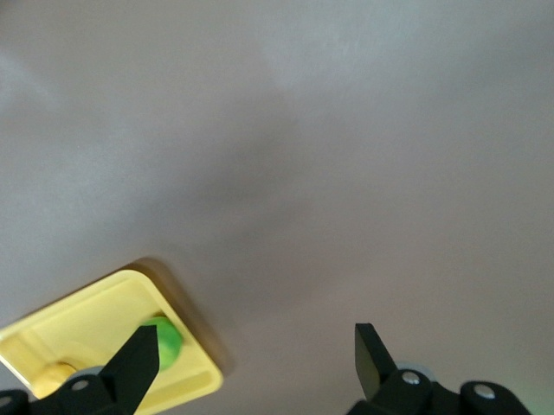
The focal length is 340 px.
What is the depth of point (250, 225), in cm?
49.2
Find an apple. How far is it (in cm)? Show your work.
Location: (166, 340)
Opposite edges: (157, 316), (174, 362)
Apparent size = √((174 - 157)² + (362 - 316)²) = 49 px
Physical size ≈ 7.6 cm
Distance from the camera = focal length · physical size / apparent size = 340 · 7.6 / 49 = 52.7 cm
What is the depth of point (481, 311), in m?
0.521
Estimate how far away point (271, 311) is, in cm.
54.6
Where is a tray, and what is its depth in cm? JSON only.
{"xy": [78, 334], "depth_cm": 58.9}
